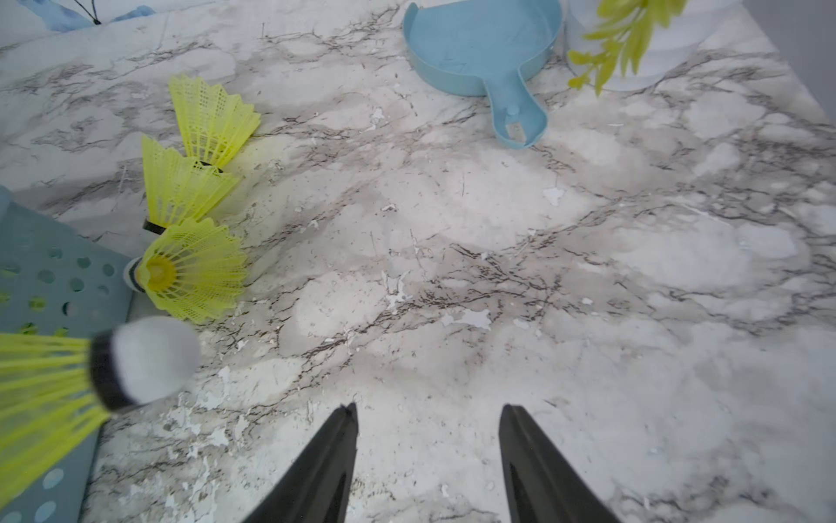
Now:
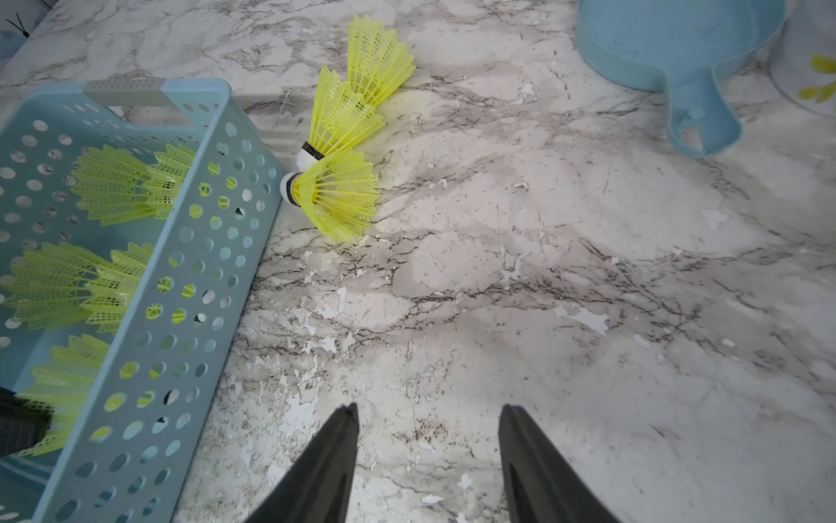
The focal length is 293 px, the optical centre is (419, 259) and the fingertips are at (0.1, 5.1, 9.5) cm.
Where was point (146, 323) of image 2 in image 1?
out of view
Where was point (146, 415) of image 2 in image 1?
out of view
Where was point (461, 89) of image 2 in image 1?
[315, 127]
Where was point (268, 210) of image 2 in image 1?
[114, 313]
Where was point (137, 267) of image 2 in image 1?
out of view
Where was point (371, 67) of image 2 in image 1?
[205, 125]
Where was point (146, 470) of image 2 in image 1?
out of view
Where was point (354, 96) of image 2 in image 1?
[185, 161]
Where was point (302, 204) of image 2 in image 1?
[150, 289]
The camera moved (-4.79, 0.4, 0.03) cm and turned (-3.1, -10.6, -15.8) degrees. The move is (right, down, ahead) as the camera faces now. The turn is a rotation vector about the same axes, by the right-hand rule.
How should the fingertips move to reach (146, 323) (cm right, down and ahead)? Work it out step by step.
Match in image 1: out of view, so can't triangulate
Depth ≈ 15.8 cm
Right of the camera ≈ -14.8 cm
Down from the camera ≈ 3.2 cm
From the fingertips = (right, down, depth) − fingertips = (-14.8, 3.2, 15.8) − (0.1, 5.1, 9.5) = (-14.9, -1.9, 6.3) cm
Is that point where the fingertips would close? no
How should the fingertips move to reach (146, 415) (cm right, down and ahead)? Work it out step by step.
Match in image 1: out of view, so can't triangulate
Depth ≈ 16.4 cm
Right of the camera ≈ -15.4 cm
Down from the camera ≈ 8.1 cm
From the fingertips = (right, down, depth) − fingertips = (-15.4, 8.1, 16.4) − (0.1, 5.1, 9.5) = (-15.5, 3.0, 6.9) cm
Is that point where the fingertips would close? no
